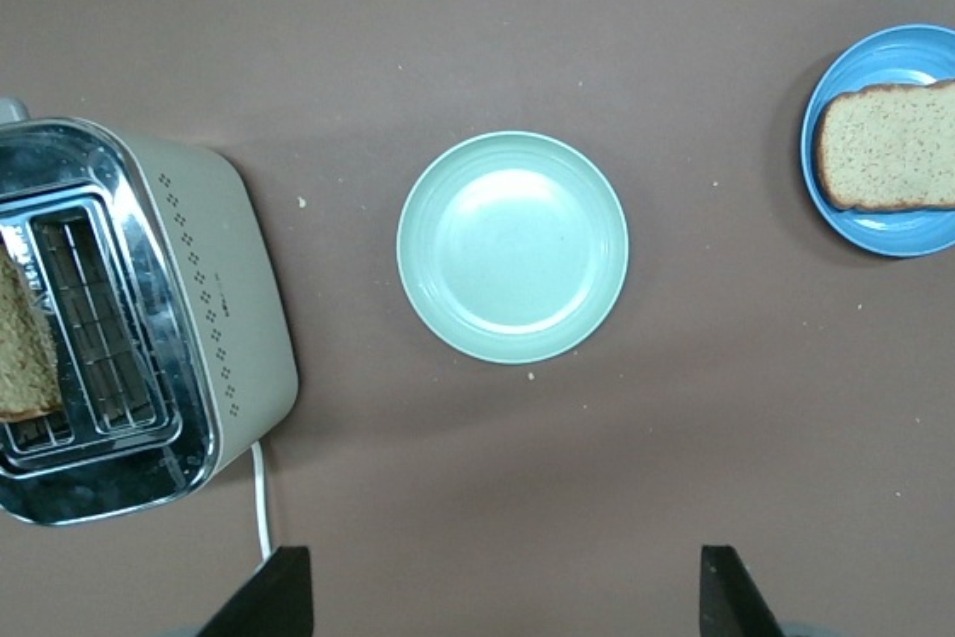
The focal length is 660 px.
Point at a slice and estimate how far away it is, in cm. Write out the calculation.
Pixel: (894, 142)
Edge pixels: (892, 86), (896, 210)
Size in pixels = √((896 - 892)² + (210 - 86)²) = 124 px
Real size ≈ 10.7 cm
Distance = focal length · real size / size in pixels = 660 · 10.7 / 124 = 57.0 cm
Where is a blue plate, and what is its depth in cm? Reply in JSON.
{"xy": [909, 55], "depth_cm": 57.5}
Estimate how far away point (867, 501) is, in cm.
63.9
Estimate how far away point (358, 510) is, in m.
0.614
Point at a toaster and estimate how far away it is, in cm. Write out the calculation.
Pixel: (130, 234)
Edge pixels: (148, 138), (148, 506)
Size in pixels = 506 - 138 = 368 px
Real size ≈ 23.9 cm
Distance = focal length · real size / size in pixels = 660 · 23.9 / 368 = 42.9 cm
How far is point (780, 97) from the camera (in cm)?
58.3
